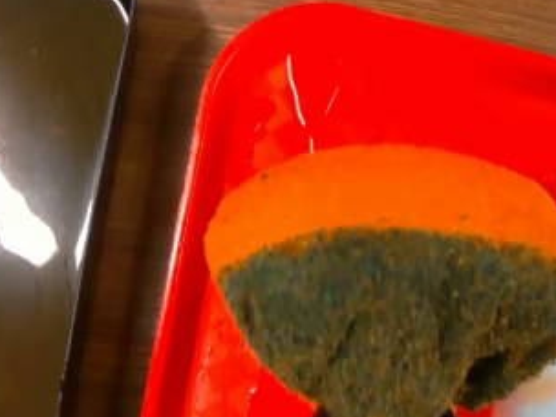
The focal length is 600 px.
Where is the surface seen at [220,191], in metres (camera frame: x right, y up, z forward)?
(-0.021, 0.007, 0.243)

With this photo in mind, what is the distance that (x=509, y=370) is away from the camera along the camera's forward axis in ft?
0.270

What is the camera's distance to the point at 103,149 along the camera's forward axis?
0.755 ft

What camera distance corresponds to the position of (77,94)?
24.3cm

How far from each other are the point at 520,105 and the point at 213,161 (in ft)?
0.433

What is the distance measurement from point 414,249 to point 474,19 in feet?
0.694

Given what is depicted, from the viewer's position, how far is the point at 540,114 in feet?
0.805

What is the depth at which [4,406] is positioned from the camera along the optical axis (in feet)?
0.787

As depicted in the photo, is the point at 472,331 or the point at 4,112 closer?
the point at 472,331

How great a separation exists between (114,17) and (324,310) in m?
0.203

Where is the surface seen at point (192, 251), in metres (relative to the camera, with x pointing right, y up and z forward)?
(-0.031, -0.016, 0.236)

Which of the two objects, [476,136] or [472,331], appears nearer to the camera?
[472,331]

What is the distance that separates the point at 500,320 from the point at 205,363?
182 mm

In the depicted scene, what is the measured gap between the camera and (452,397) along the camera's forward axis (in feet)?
0.253

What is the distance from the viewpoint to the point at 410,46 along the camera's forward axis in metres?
0.239

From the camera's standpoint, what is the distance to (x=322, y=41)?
241 mm

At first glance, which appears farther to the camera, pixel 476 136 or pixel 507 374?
pixel 476 136

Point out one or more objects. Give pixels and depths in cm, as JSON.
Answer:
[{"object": "sponge", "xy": [405, 264], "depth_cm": 7.0}]
